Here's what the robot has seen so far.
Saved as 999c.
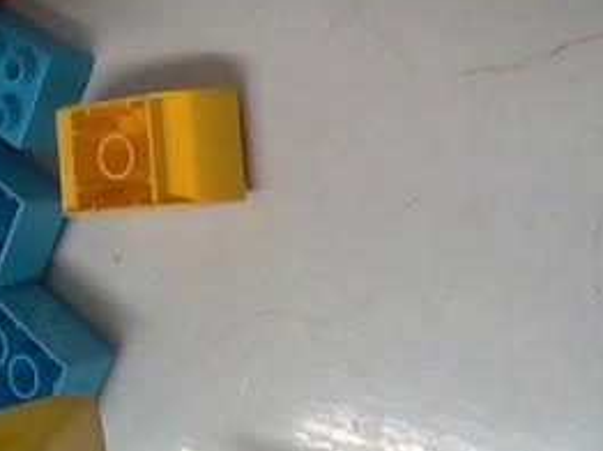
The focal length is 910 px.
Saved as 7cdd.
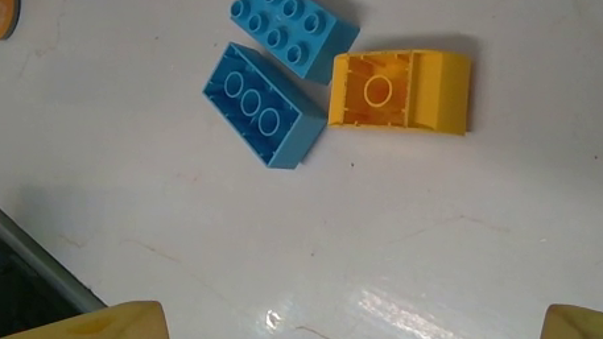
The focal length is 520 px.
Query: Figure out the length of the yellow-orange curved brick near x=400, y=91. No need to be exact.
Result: around 58 millimetres
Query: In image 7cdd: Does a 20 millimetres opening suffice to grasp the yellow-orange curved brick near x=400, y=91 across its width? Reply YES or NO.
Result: NO
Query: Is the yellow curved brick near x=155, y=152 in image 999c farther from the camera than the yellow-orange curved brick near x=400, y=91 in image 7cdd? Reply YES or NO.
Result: YES
